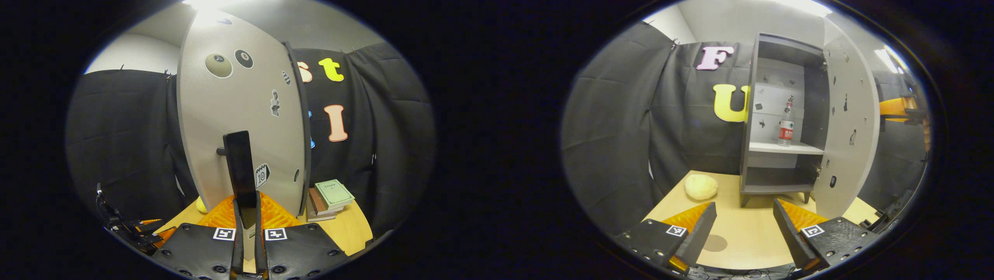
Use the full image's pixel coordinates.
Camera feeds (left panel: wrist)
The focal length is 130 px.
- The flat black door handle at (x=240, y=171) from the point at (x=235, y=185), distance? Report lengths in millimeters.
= 16
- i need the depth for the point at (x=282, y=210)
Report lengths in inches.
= 3.6
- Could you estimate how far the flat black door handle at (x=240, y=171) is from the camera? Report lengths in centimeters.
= 10.8
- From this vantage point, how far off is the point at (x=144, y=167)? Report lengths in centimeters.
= 45.3
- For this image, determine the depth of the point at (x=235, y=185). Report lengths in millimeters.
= 105
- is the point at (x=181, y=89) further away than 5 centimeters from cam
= Yes
